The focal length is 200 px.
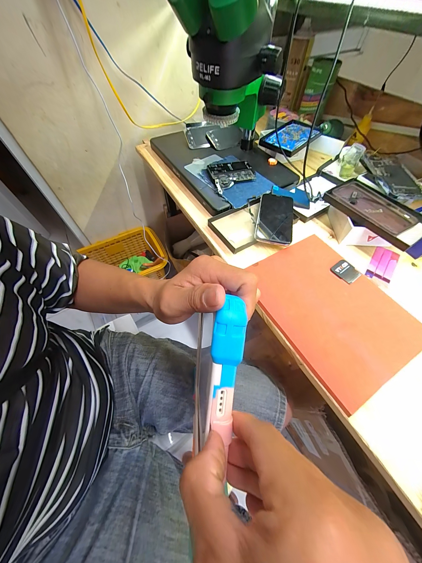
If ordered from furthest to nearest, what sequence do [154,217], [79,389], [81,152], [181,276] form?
[154,217]
[81,152]
[79,389]
[181,276]

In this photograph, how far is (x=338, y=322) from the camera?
1.021 feet

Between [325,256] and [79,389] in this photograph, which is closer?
[79,389]

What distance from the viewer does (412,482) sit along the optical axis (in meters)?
0.220

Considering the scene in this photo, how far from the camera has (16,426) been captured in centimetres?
19.6

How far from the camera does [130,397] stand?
360 mm

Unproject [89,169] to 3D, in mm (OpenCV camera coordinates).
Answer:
(-391, -358, 643)

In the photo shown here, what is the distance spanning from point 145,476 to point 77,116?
83.8cm

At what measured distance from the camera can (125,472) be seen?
330mm

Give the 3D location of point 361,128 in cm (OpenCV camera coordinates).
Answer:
(39.9, -40.6, 53.2)

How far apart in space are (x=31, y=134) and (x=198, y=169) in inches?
17.26

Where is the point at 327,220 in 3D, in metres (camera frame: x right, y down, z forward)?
(0.260, -0.136, 0.447)

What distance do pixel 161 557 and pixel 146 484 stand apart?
0.285 ft

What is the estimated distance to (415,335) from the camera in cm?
30.0

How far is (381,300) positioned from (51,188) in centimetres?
89.8

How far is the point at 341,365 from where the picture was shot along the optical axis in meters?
0.277

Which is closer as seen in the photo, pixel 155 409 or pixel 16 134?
pixel 155 409

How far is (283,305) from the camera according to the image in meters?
0.325

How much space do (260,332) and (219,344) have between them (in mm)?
778

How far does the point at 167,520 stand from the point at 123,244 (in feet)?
2.851

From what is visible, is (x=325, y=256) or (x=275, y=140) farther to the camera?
(x=275, y=140)

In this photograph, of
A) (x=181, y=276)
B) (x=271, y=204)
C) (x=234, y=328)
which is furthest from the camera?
(x=271, y=204)

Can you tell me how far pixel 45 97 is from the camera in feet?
1.568
